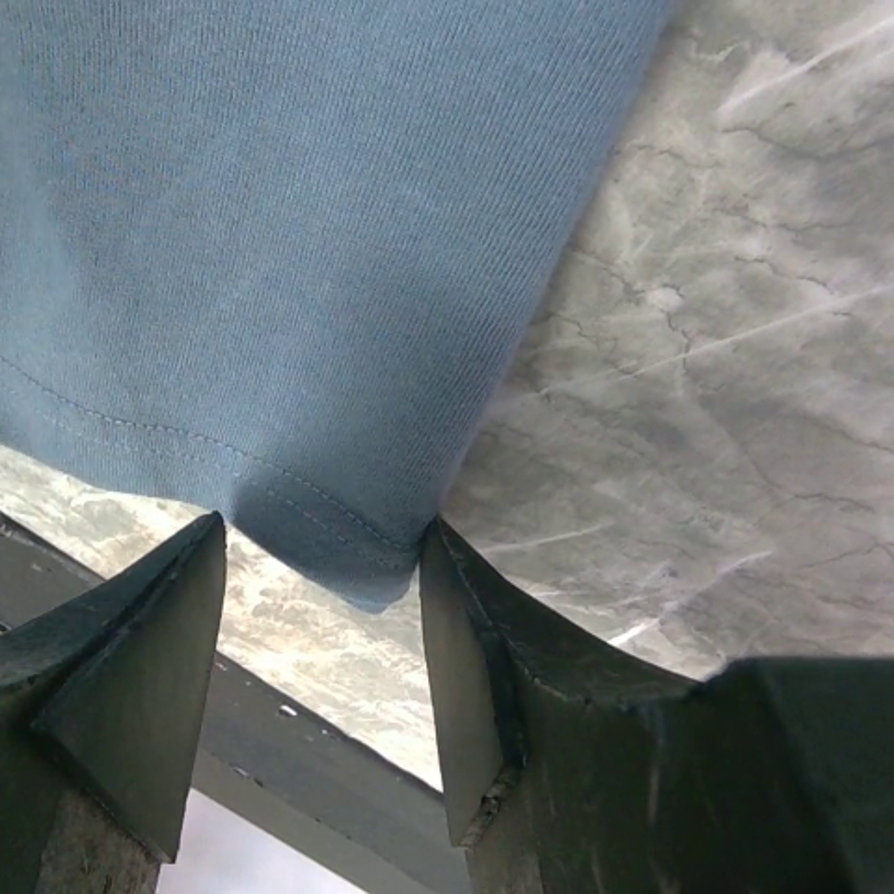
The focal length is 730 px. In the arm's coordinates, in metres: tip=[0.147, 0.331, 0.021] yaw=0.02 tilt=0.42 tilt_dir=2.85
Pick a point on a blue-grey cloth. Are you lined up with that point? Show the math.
Blue-grey cloth: at (209, 252)
Going straight down, the gripper lands at: (329, 518)
Error right in the image ≈ -0.021 m
Error up in the image ≈ 0.055 m
Image right, in the arm's axes = (cos(yaw), sin(yaw)) = (cos(0.02), sin(0.02)) = (1.000, 0.020)
Image up, in the arm's axes = (-sin(yaw), cos(yaw)) = (-0.020, 1.000)
Move = error right × image right + error up × image up = -0.021 × (1.000, 0.020) + 0.055 × (-0.020, 1.000) = (-0.022, 0.055) m
Goal = tip + move = (0.147, 0.331) + (-0.022, 0.055) = (0.125, 0.386) m
Distance to move = √((-0.022)² + 0.055²) = 0.059 m
Lined up (within 0.02 m)? 0.059 ≥ 0.02, so no
